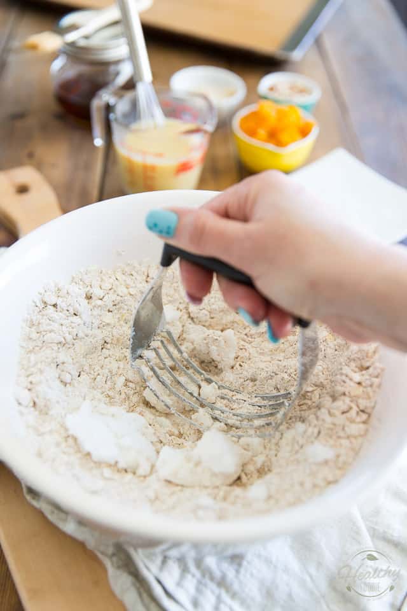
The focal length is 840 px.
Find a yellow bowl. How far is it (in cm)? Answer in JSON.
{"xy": [269, 151], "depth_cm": 92.6}
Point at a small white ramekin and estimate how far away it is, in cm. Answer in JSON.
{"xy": [209, 82], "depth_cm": 106.0}
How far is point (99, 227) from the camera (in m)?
0.72
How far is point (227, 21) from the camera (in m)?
1.14
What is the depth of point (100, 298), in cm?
72.0
